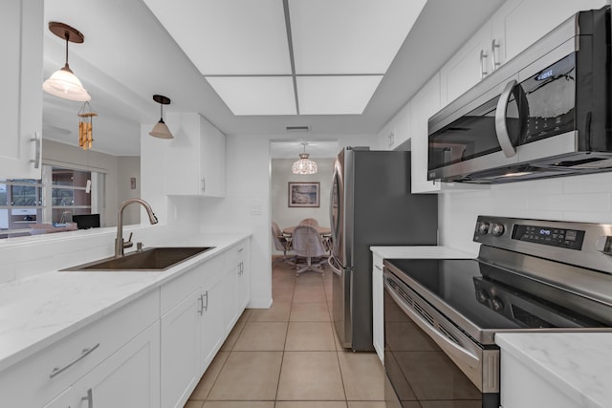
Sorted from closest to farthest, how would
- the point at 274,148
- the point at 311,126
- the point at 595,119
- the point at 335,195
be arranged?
1. the point at 595,119
2. the point at 335,195
3. the point at 311,126
4. the point at 274,148

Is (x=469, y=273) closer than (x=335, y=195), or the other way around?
(x=469, y=273)

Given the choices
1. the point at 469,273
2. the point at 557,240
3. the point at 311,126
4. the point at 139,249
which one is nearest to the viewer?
the point at 557,240

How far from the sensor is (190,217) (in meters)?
3.11

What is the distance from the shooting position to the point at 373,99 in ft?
7.41

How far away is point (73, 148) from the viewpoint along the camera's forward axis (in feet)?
7.06

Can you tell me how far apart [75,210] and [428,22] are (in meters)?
2.70

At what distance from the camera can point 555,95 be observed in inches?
31.4

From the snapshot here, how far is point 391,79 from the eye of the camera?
1.90 metres

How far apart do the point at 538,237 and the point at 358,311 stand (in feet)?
4.65

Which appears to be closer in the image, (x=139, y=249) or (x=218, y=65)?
(x=218, y=65)

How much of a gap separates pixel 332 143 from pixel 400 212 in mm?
2993

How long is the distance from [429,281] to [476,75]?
1053mm

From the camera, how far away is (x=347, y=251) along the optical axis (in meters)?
2.27

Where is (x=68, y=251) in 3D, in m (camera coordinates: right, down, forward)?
(-1.31, 0.26, 1.51)

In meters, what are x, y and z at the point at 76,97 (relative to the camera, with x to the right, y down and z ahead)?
(-1.24, -0.57, 1.47)

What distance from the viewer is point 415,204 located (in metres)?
2.24

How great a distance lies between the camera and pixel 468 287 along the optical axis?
3.63 ft

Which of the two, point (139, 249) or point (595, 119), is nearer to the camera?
point (595, 119)

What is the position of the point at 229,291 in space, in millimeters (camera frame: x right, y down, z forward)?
(-680, 787, 2443)

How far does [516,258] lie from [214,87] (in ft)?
6.65

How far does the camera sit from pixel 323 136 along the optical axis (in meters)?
3.34

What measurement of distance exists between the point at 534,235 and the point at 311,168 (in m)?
4.06
